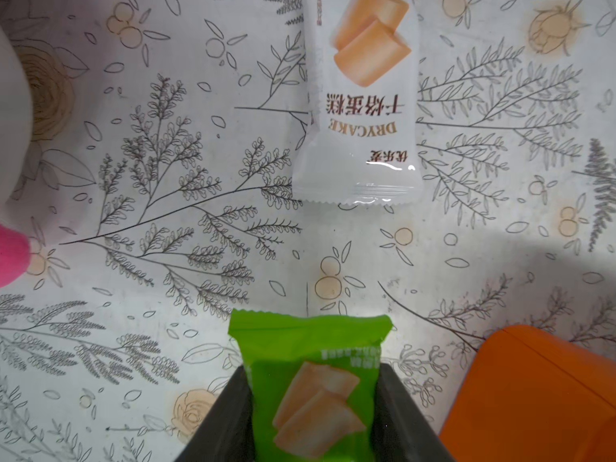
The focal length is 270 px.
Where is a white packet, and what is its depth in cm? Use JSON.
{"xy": [357, 164], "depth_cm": 11.2}
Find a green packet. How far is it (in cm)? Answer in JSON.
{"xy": [311, 360], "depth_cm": 7.8}
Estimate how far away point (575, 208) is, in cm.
12.5
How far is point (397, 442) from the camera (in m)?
0.067
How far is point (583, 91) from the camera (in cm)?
12.0
